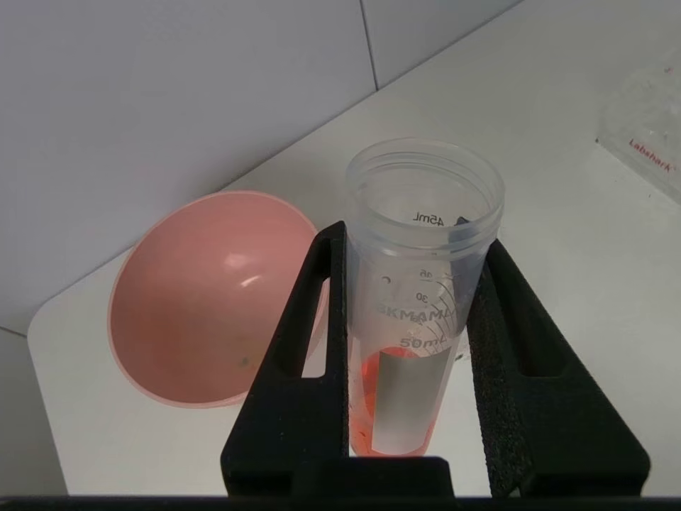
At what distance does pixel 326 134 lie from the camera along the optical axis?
0.44 m

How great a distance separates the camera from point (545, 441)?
0.06 m

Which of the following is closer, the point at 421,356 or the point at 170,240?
the point at 421,356

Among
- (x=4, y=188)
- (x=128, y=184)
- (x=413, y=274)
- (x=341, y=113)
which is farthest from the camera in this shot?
(x=341, y=113)

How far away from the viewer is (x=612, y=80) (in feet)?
1.31

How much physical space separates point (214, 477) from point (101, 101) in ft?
0.89

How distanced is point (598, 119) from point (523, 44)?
115 mm

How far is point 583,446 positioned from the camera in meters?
0.06

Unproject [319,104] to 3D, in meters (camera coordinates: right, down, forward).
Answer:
(-0.019, -0.141, 0.427)

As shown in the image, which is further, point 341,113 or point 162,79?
point 341,113

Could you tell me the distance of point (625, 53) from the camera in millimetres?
409

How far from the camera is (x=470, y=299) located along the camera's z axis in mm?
108

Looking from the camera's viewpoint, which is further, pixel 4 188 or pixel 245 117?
pixel 245 117

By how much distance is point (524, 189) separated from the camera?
0.37m

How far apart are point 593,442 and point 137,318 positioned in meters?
0.32

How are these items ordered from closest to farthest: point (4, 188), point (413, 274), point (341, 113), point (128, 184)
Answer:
1. point (413, 274)
2. point (4, 188)
3. point (128, 184)
4. point (341, 113)

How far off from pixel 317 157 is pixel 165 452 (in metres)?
0.27

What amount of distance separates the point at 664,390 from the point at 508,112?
0.845ft

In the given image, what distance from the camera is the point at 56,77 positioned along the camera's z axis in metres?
0.29

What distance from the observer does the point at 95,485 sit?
0.34m

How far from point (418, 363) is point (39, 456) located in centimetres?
64.9

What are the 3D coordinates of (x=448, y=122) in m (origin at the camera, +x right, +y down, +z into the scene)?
(0.101, -0.123, 0.418)

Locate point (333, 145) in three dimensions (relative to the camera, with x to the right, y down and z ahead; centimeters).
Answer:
(-0.6, -10.4, 43.1)
